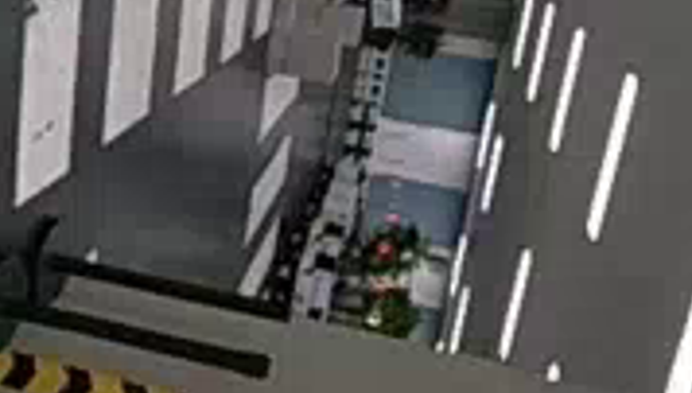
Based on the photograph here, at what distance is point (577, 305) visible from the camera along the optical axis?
681.7 cm

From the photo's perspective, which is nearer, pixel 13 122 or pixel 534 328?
pixel 13 122

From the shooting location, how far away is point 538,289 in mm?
8319

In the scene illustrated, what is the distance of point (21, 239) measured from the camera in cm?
269.6

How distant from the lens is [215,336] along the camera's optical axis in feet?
10.422

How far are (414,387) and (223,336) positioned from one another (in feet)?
2.328

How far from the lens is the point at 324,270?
10077mm

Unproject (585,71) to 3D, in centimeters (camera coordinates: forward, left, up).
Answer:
(809.9, -214.0, 116.2)

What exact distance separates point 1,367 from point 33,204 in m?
0.536

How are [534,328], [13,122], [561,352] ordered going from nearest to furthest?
1. [13,122]
2. [561,352]
3. [534,328]

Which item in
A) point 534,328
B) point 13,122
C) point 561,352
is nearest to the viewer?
point 13,122

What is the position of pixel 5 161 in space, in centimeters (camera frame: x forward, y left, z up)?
(246.3, 104.4, 10.3)

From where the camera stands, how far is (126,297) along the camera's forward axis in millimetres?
3281

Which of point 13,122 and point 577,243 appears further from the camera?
point 577,243

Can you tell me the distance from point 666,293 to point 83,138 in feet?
10.989

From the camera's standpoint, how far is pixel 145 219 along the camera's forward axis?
13.556 feet

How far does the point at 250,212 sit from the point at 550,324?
2.682 meters

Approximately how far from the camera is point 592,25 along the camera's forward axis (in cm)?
821.3

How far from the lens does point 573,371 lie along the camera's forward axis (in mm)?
6552

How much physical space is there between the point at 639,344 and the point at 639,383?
22.8 cm

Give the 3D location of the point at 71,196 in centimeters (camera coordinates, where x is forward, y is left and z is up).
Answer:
(306.4, 103.1, -0.4)

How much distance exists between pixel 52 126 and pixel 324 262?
7.495 metres
